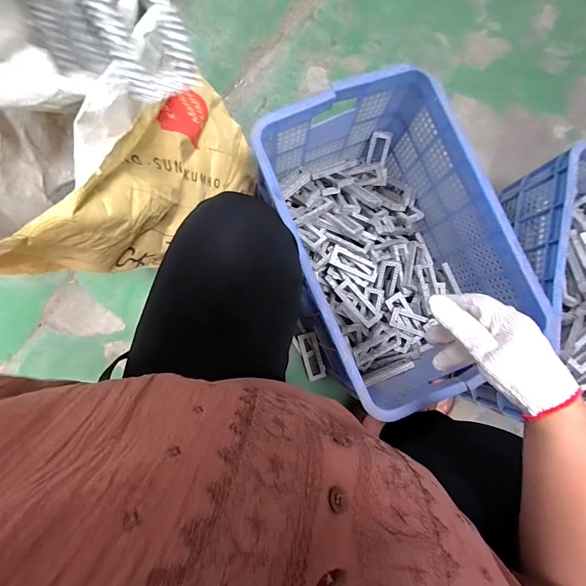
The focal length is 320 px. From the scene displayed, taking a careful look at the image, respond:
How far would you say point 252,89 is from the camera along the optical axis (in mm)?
817

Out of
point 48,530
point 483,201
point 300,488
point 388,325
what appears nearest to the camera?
point 48,530

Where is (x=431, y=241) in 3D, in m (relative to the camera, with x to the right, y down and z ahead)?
(0.316, -0.118, 0.728)

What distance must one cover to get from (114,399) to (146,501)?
0.236 feet

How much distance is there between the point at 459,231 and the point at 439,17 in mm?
669

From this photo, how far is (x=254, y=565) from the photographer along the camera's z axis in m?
0.136

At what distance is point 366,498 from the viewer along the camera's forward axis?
0.631 ft

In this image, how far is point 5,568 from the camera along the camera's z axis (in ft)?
0.321

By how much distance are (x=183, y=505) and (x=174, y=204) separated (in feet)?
1.278

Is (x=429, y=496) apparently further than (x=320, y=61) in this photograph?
No

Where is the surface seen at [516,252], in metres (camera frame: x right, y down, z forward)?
(0.361, -0.066, 0.517)

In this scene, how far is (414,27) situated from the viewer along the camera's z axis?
2.827ft

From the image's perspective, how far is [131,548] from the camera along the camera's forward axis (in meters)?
0.117

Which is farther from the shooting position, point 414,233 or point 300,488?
point 414,233

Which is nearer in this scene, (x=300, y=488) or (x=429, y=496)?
(x=300, y=488)

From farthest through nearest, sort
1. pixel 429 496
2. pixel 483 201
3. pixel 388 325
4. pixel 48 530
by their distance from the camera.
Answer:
pixel 388 325
pixel 483 201
pixel 429 496
pixel 48 530

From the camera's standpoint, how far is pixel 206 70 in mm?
813

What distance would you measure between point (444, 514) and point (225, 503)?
143mm

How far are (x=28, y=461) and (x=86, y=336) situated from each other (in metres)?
0.695

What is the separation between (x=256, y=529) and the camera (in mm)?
145

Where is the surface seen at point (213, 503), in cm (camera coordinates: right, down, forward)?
(-3.5, 9.4, 14.2)

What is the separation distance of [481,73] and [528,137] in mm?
214

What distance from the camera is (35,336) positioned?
72.1 centimetres
